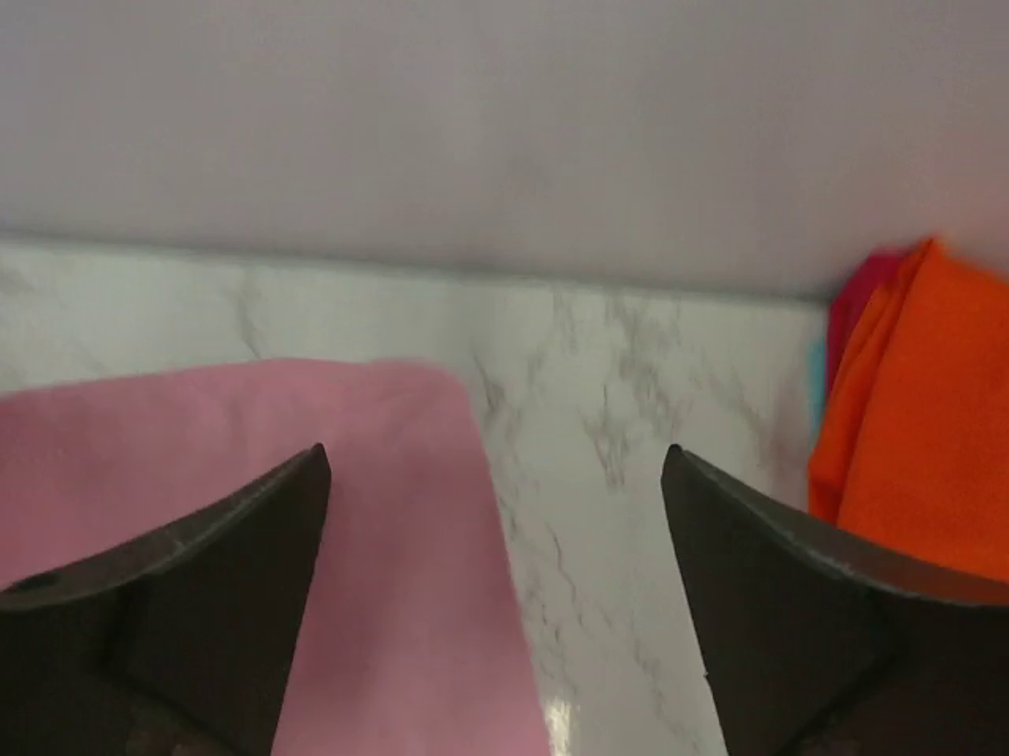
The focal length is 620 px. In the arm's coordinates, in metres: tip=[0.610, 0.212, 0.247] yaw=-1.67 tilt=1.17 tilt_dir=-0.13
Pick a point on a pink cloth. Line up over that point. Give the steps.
Pink cloth: at (877, 268)
Going straight down, the gripper lands at: (468, 530)
Error right in the picture ≈ 0.259 m
Error up in the picture ≈ 0.159 m
Picture right, in the arm's axes = (cos(yaw), sin(yaw)) = (cos(-1.67), sin(-1.67)) = (-0.099, -0.995)
Picture up, in the arm's axes = (-sin(yaw), cos(yaw)) = (0.995, -0.099)
Move = error right × picture right + error up × picture up = 0.259 × (-0.099, -0.995) + 0.159 × (0.995, -0.099) = (0.133, -0.273) m
Goal = tip + move = (0.610, 0.212) + (0.133, -0.273) = (0.743, -0.061) m
Distance to move = √(0.133² + (-0.273)²) = 0.304 m
Lined up to begin with (within 0.02 m)? 0.304 ≥ 0.02, so no
